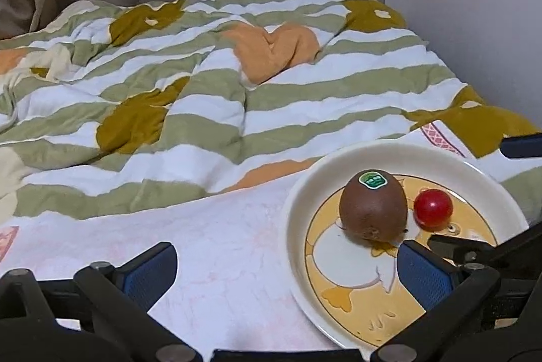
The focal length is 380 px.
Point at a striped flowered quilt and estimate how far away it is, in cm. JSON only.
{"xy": [185, 91], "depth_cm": 68.9}
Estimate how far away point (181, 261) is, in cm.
27.5
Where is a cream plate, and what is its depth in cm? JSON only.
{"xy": [321, 177], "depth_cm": 30.3}
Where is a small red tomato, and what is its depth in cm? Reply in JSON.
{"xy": [434, 207], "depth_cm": 28.2}
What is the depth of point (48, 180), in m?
0.57
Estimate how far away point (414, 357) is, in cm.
6.0
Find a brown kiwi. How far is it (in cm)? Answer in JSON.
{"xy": [372, 207], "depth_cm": 26.3}
